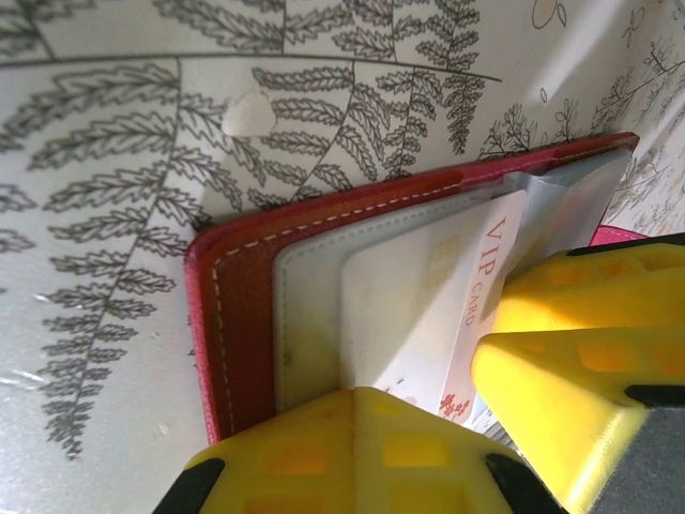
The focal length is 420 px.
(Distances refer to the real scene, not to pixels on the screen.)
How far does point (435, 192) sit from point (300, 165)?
0.032 metres

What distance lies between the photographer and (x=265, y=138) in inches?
2.21

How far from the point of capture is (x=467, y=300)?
107 millimetres

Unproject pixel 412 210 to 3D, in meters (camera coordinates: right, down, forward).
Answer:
(0.012, -0.009, 0.078)

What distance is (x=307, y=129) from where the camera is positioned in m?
0.060

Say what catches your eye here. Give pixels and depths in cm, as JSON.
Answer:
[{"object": "card", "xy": [417, 289], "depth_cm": 9.0}, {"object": "holder", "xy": [241, 289], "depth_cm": 6.1}]

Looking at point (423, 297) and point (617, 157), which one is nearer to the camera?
point (423, 297)

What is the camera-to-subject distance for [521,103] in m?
0.094

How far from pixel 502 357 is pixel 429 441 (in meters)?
0.040

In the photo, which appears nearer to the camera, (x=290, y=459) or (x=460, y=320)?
(x=290, y=459)

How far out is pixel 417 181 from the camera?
0.079 m

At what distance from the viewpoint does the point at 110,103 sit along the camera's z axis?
4.2cm

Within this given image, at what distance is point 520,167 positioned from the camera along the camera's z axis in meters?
0.100

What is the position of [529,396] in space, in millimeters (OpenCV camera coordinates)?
(42, 32, 96)

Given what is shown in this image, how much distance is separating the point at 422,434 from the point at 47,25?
2.85 inches

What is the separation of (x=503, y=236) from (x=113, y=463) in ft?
0.306

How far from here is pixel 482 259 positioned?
102 mm

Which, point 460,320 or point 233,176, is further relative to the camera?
point 460,320
